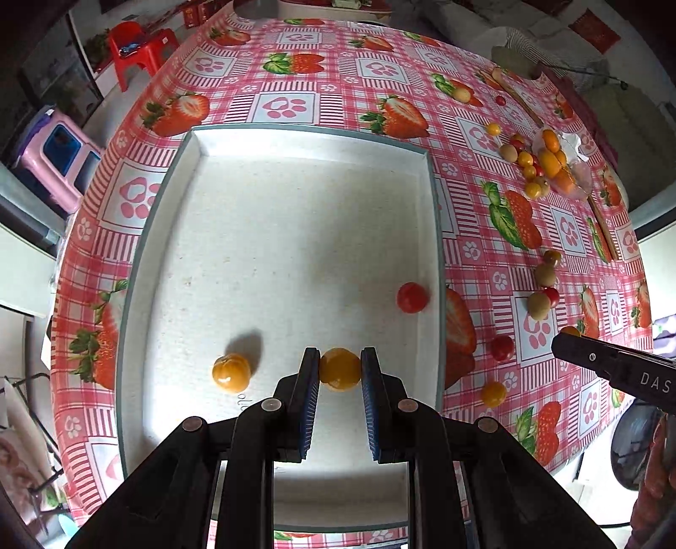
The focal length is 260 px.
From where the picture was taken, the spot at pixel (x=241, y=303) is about 0.170 meters away.
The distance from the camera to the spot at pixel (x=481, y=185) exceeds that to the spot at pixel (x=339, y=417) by 0.077 meters.
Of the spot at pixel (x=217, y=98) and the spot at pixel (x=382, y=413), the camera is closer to the spot at pixel (x=382, y=413).
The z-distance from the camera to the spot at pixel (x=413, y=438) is 0.062 meters.
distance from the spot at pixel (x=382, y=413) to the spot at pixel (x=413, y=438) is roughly 0.014 meters
